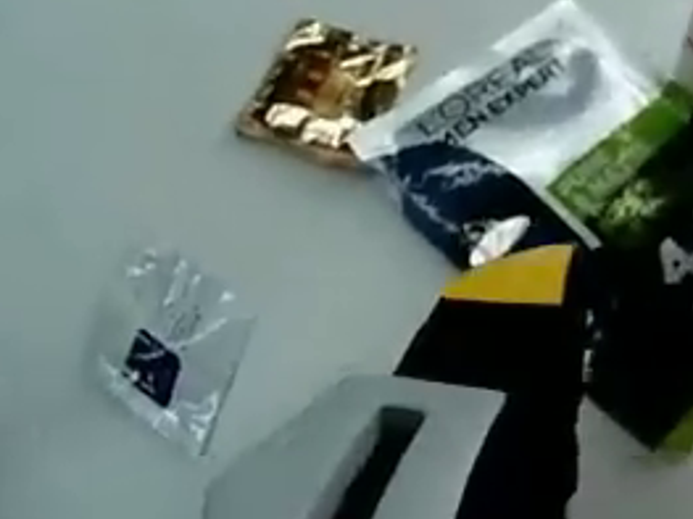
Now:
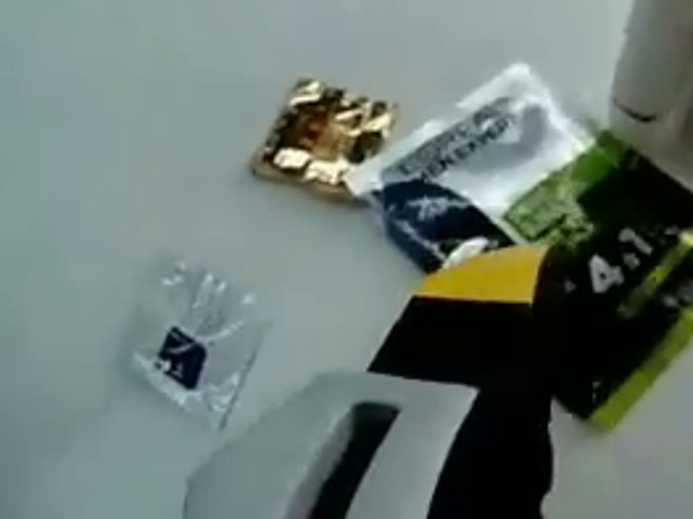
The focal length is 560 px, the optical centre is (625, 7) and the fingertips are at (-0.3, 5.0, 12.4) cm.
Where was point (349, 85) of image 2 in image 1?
[357, 27]
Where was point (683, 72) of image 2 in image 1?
out of view
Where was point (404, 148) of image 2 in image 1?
[424, 102]
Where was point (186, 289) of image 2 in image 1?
[156, 281]
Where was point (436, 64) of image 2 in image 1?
[462, 2]
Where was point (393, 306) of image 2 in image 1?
[415, 302]
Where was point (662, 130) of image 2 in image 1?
out of view
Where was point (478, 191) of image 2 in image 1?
[517, 154]
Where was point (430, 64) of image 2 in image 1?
[456, 2]
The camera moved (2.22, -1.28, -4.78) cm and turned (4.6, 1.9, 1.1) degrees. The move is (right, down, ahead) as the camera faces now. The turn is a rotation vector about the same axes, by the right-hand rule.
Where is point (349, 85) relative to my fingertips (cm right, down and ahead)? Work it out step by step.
Match in image 1: (357, 27)
Lens distortion: too large to triangulate
Depth by eye ≈ 27.2 cm
Right of the camera ≈ -14.8 cm
Down from the camera ≈ 4.2 cm
Offset = (right, down, depth) - fingertips = (-14.8, 4.2, 27.2) - (-0.3, 5.0, 12.4) = (-14.5, -0.8, 14.8) cm
If I closed now, would that point be between the fingertips? no
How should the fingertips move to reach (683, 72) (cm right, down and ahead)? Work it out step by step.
Match in image 1: out of view, so can't triangulate
Depth by eye ≈ 23.3 cm
Right of the camera = (x - centre x) · depth / focal length = (683 - 625) · 23.3 / 560 = 2.4 cm
Down from the camera = (y - centre y) · depth / focal length = (72 - 7) · 23.3 / 560 = 2.7 cm
Offset = (right, down, depth) - fingertips = (2.4, 2.7, 23.3) - (-0.3, 5.0, 12.4) = (2.7, -2.3, 10.9) cm
If I closed now, would that point be between the fingertips? no
